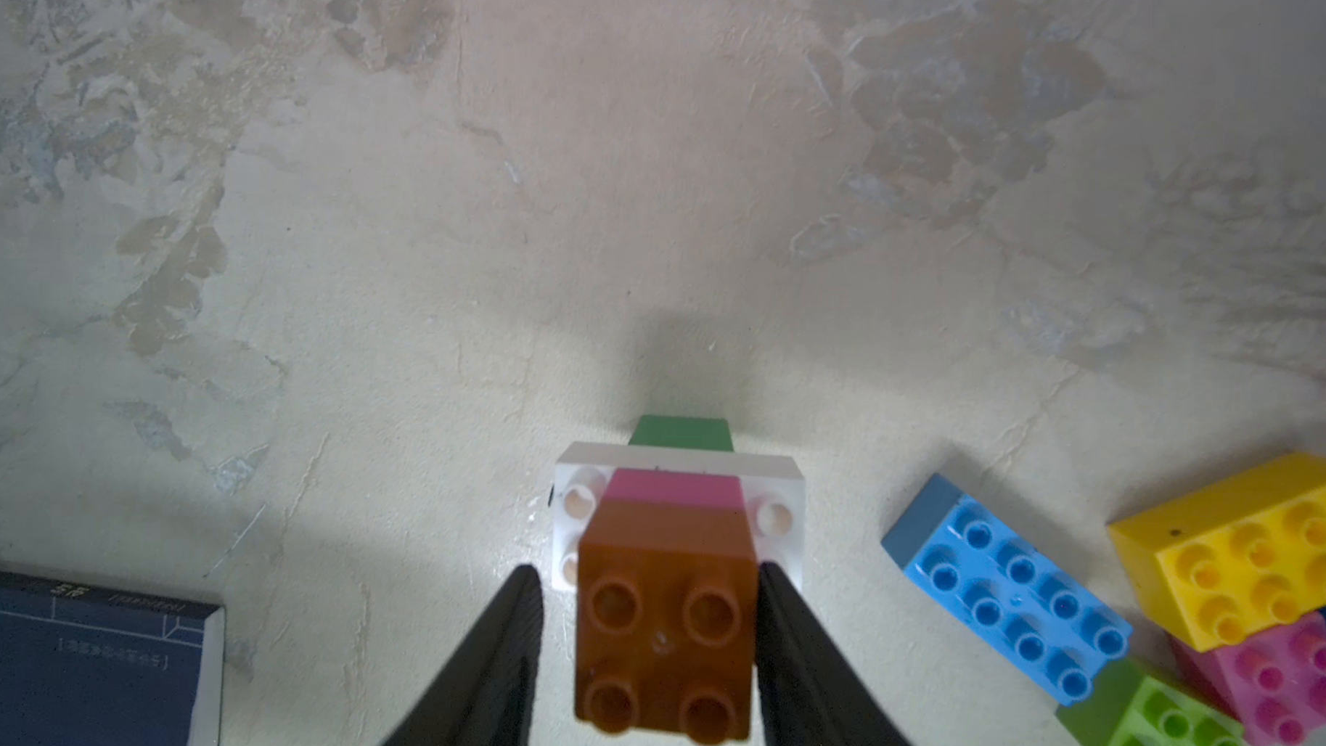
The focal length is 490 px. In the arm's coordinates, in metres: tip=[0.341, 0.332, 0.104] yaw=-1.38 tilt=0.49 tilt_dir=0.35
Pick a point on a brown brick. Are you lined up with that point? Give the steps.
Brown brick: at (663, 644)
Spot straight below the gripper: (649, 599)
Gap right in the picture ≈ 0.004 m
Gap up in the picture ≈ -0.001 m
Picture right, in the arm's axes = (cos(yaw), sin(yaw)) = (cos(-1.38), sin(-1.38)) = (0.190, -0.982)
Picture up, in the arm's axes = (-sin(yaw), cos(yaw)) = (0.982, 0.190)
Move = gap right × picture right + gap up × picture up = 0.004 × (0.190, -0.982) + (-0.001) × (0.982, 0.190) = (0.000, -0.004) m
Target = tip + move = (0.341, 0.332) + (0.000, -0.004) = (0.341, 0.328) m
Distance to move = √(0.000² + (-0.004)²) = 0.004 m
Lined up (within 0.02 m)? 0.004 < 0.02, so yes
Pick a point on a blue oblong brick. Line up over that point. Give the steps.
Blue oblong brick: at (1013, 582)
Spot straight below the gripper: (649, 599)
Gap right in the picture ≈ 0.109 m
Gap up in the picture ≈ -0.023 m, ignoring height (the point only appears above the landing spot because of the viewpoint)
Picture right, in the arm's axes = (cos(yaw), sin(yaw)) = (cos(-1.38), sin(-1.38)) = (0.190, -0.982)
Picture up, in the arm's axes = (-sin(yaw), cos(yaw)) = (0.982, 0.190)
Move = gap right × picture right + gap up × picture up = 0.109 × (0.190, -0.982) + (-0.023) × (0.982, 0.190) = (-0.002, -0.111) m
Target = tip + move = (0.341, 0.332) + (-0.002, -0.111) = (0.339, 0.221) m
Distance to move = √((-0.002)² + (-0.111)²) = 0.111 m
Lined up before moving (within 0.02 m)? 0.111 ≥ 0.02, so no
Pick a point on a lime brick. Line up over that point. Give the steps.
Lime brick: at (1157, 726)
Spot straight below the gripper: (649, 599)
Gap right in the picture ≈ 0.152 m
Gap up in the picture ≈ -0.063 m
Picture right, in the arm's axes = (cos(yaw), sin(yaw)) = (cos(-1.38), sin(-1.38)) = (0.190, -0.982)
Picture up, in the arm's axes = (-sin(yaw), cos(yaw)) = (0.982, 0.190)
Move = gap right × picture right + gap up × picture up = 0.152 × (0.190, -0.982) + (-0.063) × (0.982, 0.190) = (-0.033, -0.161) m
Target = tip + move = (0.341, 0.332) + (-0.033, -0.161) = (0.308, 0.171) m
Distance to move = √((-0.033)² + (-0.161)²) = 0.164 m
Lined up before moving (within 0.02 m)? 0.164 ≥ 0.02, so no
